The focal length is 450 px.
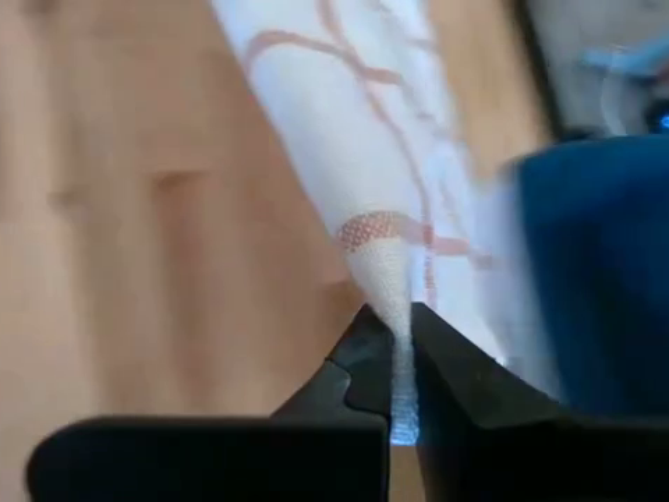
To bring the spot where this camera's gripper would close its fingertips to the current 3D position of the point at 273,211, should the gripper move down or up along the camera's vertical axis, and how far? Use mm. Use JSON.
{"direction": "up", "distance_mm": 44}

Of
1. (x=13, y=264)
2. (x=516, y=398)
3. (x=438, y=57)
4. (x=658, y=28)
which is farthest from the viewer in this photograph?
(x=658, y=28)

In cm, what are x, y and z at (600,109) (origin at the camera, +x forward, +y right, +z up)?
(216.9, 132.4, 70.5)

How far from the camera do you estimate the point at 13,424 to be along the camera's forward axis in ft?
0.651

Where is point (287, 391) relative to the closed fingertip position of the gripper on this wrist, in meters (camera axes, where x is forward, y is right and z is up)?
(0.155, -0.043, -0.063)

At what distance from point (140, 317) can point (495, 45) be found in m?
0.429

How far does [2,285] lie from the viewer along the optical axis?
0.680ft

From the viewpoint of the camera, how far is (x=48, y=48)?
0.787 ft

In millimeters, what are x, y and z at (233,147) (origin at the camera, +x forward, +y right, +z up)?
(281, -62, 64)

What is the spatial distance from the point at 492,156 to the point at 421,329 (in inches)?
14.50

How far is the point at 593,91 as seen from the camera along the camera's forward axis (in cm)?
216.9

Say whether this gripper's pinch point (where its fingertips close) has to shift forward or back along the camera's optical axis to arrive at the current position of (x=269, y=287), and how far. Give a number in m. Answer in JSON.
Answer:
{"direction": "forward", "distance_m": 0.164}

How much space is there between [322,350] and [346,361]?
0.699ft

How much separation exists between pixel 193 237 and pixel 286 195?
2.63 inches

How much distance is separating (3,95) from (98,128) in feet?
0.137

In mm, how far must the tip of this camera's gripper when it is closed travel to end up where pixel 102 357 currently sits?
173

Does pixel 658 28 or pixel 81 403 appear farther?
pixel 658 28

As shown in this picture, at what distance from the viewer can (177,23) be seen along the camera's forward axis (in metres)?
0.281

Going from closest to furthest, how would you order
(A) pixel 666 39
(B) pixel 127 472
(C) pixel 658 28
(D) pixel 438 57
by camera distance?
1. (B) pixel 127 472
2. (D) pixel 438 57
3. (A) pixel 666 39
4. (C) pixel 658 28

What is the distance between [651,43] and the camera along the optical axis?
2194mm

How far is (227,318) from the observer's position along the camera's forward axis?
256 millimetres

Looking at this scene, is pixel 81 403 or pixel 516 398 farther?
pixel 81 403

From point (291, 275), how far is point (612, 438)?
0.830 feet

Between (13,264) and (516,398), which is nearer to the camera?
(516,398)

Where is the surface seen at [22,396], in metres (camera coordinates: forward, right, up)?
(0.202, -0.136, -0.064)

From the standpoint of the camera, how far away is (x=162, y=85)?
26.7 centimetres

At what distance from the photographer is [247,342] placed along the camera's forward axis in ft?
0.846
